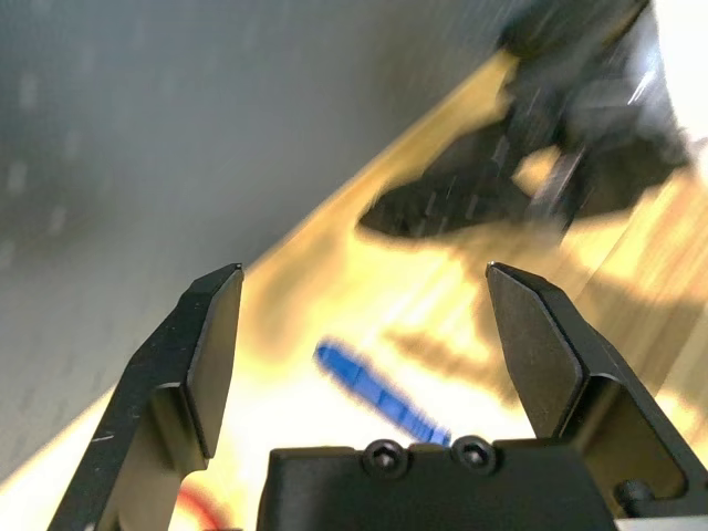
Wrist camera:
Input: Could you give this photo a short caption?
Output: An open black gripper hovers over a brightly lit wooden surface with a slim blue ridged object on it.
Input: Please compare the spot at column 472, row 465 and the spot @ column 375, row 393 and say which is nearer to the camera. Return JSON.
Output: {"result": "spot at column 472, row 465"}
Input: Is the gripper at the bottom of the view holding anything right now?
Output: no, its jaws are empty
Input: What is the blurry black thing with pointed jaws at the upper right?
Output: another robot gripper
